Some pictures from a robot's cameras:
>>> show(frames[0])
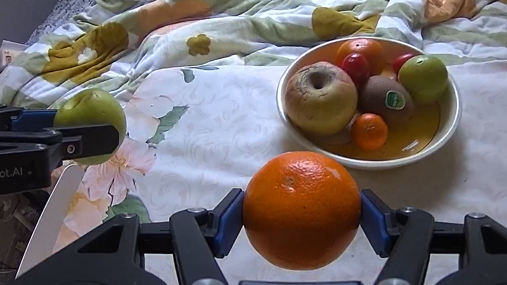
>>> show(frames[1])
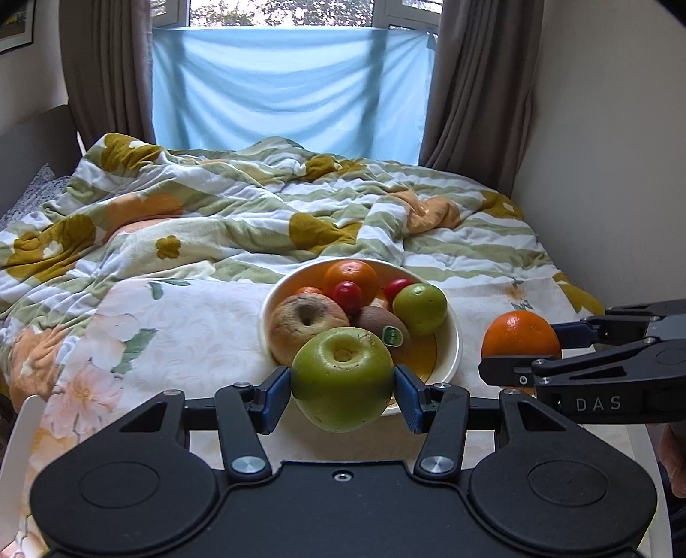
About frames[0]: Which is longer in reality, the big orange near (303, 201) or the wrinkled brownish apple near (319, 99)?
the wrinkled brownish apple

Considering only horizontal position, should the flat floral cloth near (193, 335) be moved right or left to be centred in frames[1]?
right

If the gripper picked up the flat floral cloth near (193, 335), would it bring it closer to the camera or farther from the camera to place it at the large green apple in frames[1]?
closer

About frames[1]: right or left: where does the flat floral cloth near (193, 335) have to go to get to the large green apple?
right

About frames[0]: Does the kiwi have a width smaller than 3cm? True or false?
false

